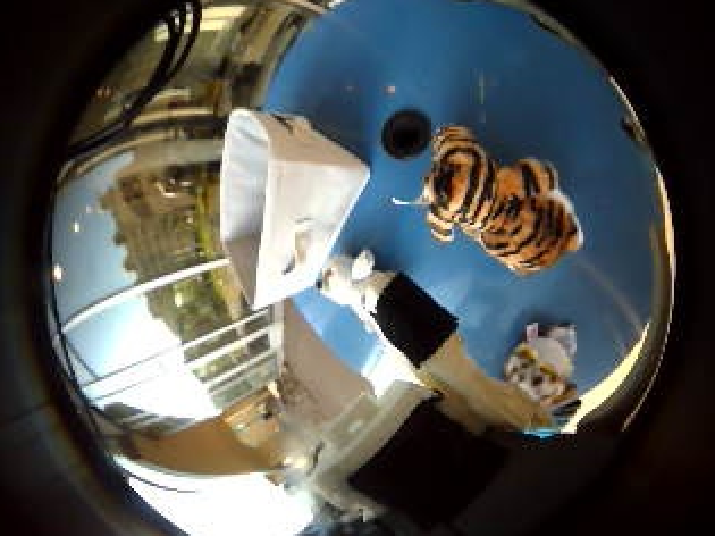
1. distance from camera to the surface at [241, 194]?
The surface at [241, 194] sits about 0.330 meters away.
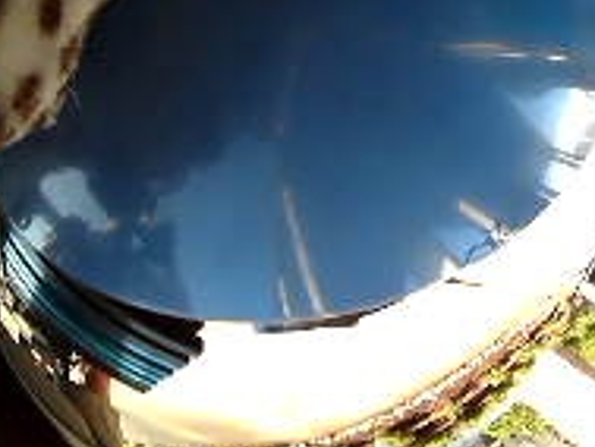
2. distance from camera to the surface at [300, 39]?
The surface at [300, 39] sits about 0.073 meters away.
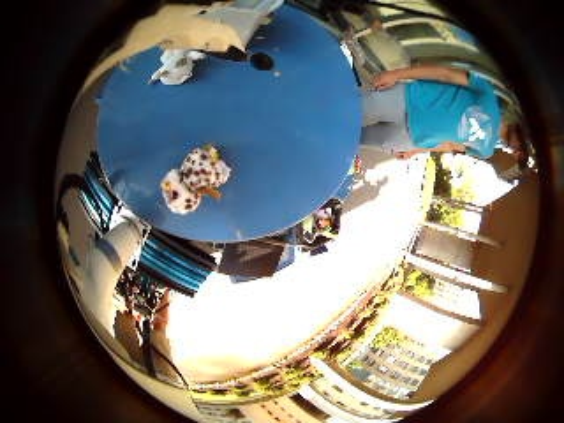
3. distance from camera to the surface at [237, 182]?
The surface at [237, 182] sits about 0.326 meters away.
